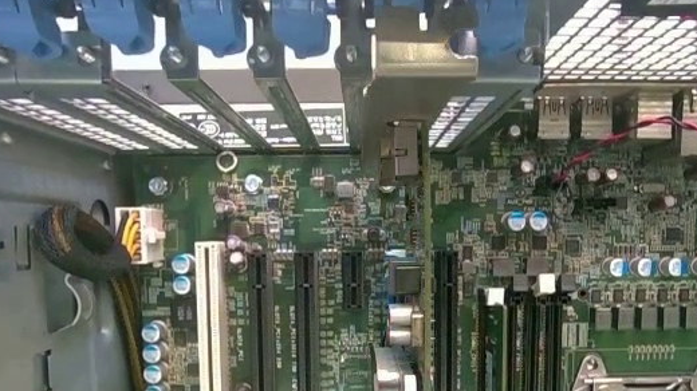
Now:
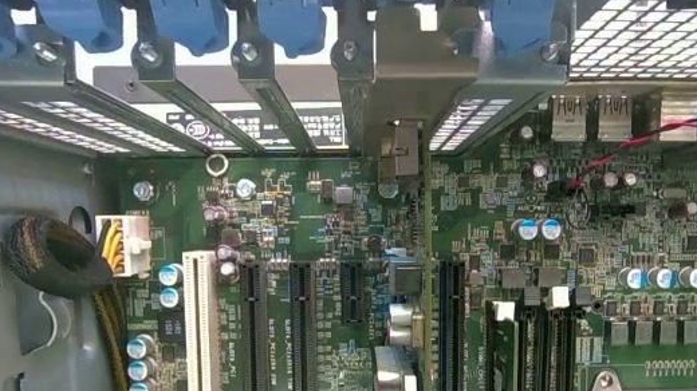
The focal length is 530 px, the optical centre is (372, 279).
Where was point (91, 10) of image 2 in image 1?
[129, 17]
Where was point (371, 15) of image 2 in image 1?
[370, 22]
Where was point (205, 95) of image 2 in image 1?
[222, 95]
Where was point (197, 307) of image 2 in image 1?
[208, 293]
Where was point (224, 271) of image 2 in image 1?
[233, 260]
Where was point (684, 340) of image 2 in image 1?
[664, 326]
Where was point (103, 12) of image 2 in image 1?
[139, 20]
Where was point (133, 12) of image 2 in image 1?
[162, 20]
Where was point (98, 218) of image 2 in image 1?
[117, 210]
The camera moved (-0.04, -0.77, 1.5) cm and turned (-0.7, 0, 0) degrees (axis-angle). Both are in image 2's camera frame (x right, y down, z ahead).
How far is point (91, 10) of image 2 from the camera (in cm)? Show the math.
In image 1: (129, 17)
Lens distortion: small
Corrected for the turn = (129, 17) rotated by (0.7, 0, 0) degrees = (128, 9)
Disparity in x = 128 - 91 = 37 px
Pixels from centre = 128 - 372 = -244 px
Depth = (focal length * move right - pixels from centre * move ahead) / disparity = (530 * (-0.04) - (-244) * 1.5) / 37 = (-21.2 - (-366)) / 37 = 344.8 / 37 = 9.3 cm
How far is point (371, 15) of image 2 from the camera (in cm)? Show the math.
In image 1: (370, 22)
Lens distortion: small
Corrected for the turn = (370, 22) rotated by (0.7, 0, 0) degrees = (370, 14)
Disparity in x = 370 - 371 = -1 px, too small to triangulate
Depth ~ 10.6 cm
